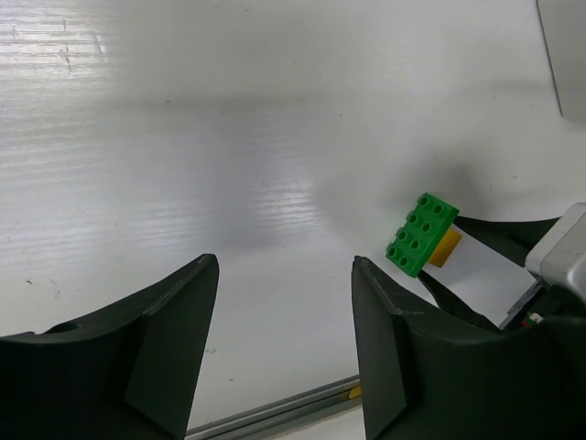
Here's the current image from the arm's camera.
Please tell me the depth of point (293, 270) as seen from the camera. In cm, please. Just the number.
27.6
Please tell me the depth of point (388, 239) as seen from the camera. In cm, please. Just the number.
30.0
Please tell me the depth of point (170, 44) as seen from the camera. In cm, please. Just the number.
18.4
Please tell me the depth of point (267, 289) as seen from the camera. In cm, please. Just the number.
27.4
Please tell me the depth of point (59, 316) as seen from the camera. In cm, please. Just the number.
22.2
Please tell me the depth of point (115, 389) as seen from the camera. In cm, please. Just the number.
6.9
